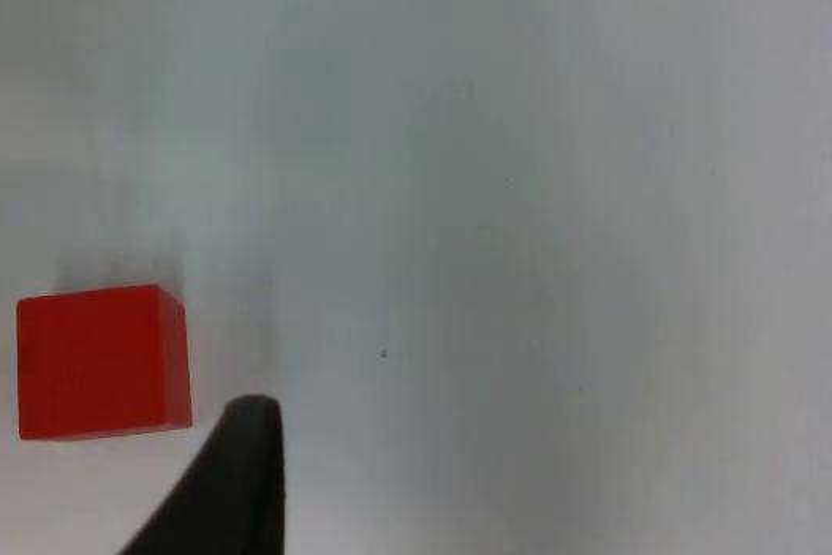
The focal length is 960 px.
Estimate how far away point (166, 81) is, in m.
0.412
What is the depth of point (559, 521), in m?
0.357
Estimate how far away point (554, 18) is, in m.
0.413
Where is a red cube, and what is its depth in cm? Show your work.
Position in the image: (102, 356)
Edges: (18, 368), (187, 356)
Apparent size = sqrt((187 - 18)**2 + (368 - 356)**2) = 169 px
Real size ~ 6.3 cm
Depth = focal length * real size / apparent size = 960 * 6.3 / 169 = 35.8 cm
